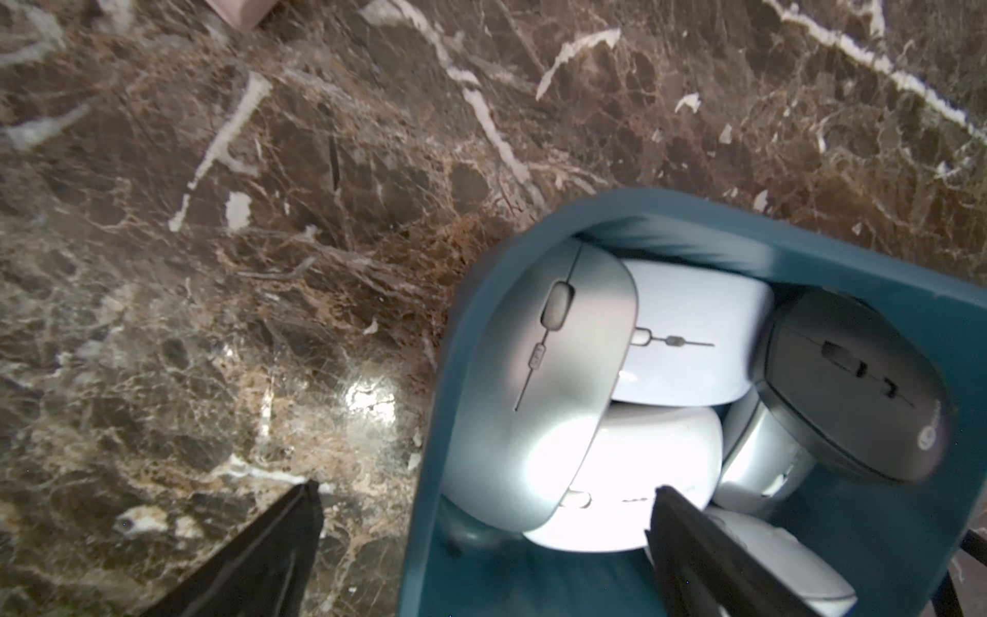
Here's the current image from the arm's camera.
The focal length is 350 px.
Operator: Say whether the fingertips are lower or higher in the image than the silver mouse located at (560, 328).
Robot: Lower.
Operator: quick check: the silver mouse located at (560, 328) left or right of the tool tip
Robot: Right.
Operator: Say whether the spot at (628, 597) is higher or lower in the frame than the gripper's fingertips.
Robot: Lower.
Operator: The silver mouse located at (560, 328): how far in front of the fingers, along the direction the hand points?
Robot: Roughly 4.0 centimetres.
